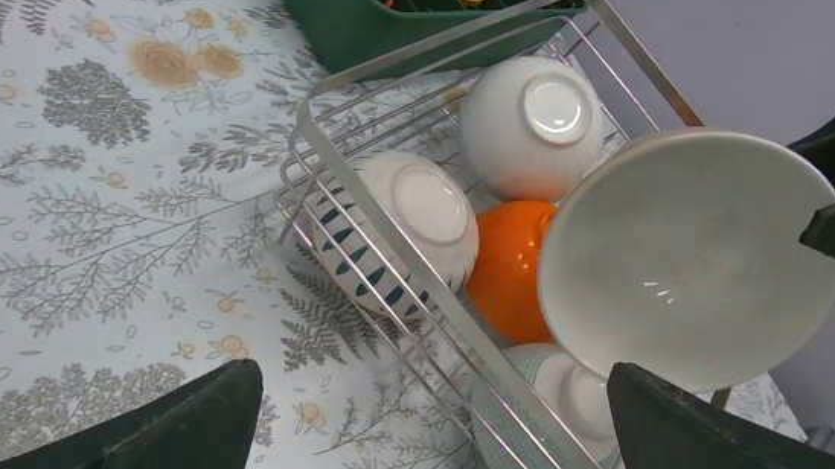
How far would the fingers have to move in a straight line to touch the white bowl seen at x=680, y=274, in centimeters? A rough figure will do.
Distance is 15 cm.
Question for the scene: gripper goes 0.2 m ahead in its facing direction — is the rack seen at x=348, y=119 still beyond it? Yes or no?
Yes.
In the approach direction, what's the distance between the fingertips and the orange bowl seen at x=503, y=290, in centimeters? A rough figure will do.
19 cm.
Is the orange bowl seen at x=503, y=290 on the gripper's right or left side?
Right, I think.
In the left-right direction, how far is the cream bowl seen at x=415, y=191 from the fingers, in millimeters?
Maybe 14 mm left.
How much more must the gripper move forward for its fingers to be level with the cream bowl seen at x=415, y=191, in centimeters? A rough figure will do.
Roughly 20 cm ahead of the tips.
